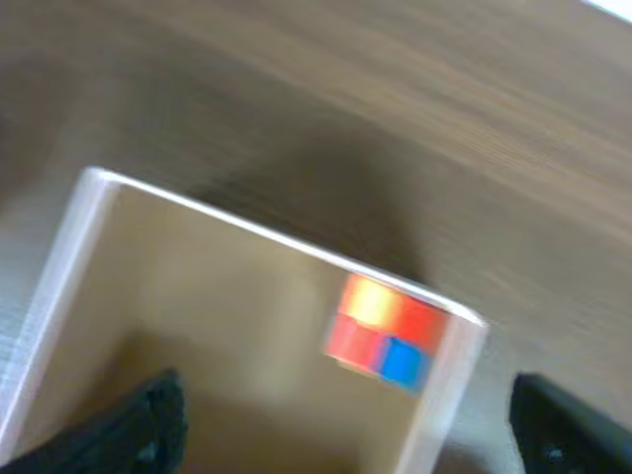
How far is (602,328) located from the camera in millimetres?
281

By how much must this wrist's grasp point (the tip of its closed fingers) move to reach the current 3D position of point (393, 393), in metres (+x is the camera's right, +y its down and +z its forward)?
(0.045, 0.073, 0.196)

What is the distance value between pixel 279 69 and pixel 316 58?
0.088 feet

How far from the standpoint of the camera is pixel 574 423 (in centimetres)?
6.7

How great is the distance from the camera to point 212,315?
299 millimetres

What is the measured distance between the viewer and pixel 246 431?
296 mm

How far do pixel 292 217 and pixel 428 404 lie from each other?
159 millimetres

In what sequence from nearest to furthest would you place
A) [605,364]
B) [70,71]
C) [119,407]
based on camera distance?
[119,407]
[605,364]
[70,71]

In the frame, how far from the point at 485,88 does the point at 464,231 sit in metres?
0.101

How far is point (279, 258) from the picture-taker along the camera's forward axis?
0.296 m

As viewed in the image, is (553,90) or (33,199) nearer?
(553,90)

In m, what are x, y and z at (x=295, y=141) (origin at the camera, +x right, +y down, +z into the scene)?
(-0.013, -0.066, 0.298)

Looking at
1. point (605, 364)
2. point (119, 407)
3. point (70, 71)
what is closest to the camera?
point (119, 407)

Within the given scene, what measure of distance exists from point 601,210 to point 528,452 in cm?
26.0

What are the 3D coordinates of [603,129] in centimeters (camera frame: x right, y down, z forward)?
(20.3, -7.6, 28.3)

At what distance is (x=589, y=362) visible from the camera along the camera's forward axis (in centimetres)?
28.1

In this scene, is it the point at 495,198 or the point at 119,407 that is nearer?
the point at 119,407

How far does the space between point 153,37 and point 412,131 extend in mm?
193

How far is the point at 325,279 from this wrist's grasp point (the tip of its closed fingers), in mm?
199

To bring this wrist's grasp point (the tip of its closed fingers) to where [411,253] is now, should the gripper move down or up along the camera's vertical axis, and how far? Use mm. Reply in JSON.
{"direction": "up", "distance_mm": 23}

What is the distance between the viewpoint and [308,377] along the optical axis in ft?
0.964

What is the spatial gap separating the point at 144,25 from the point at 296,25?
0.350 feet

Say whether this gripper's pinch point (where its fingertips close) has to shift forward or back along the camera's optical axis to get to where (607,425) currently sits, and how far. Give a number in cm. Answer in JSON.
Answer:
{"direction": "back", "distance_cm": 3.1}

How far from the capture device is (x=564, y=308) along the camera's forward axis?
0.283 metres

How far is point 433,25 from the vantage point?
29.3 cm

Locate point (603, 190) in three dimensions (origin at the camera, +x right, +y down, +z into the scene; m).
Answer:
(0.202, -0.033, 0.282)

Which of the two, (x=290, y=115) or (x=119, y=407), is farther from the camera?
(x=290, y=115)
